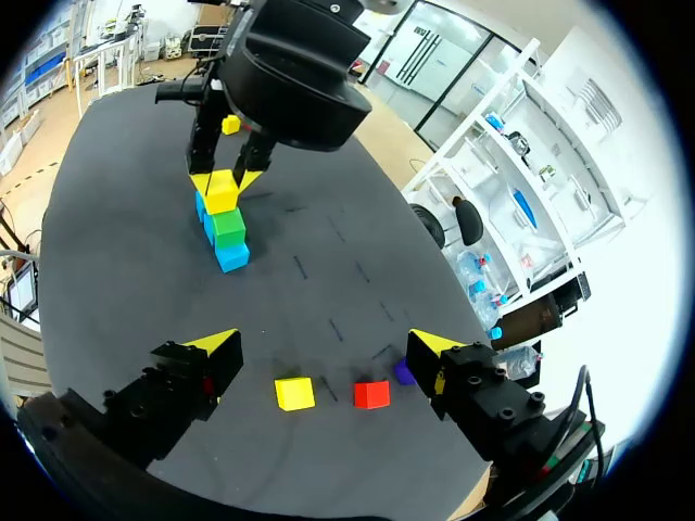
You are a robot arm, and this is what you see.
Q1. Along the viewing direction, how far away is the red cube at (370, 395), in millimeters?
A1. 209

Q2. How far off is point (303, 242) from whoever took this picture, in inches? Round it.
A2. 12

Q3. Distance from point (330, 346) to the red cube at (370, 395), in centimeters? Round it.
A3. 7

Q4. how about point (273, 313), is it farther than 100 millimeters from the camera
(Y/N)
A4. Y.

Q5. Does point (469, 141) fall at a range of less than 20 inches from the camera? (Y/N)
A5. N.

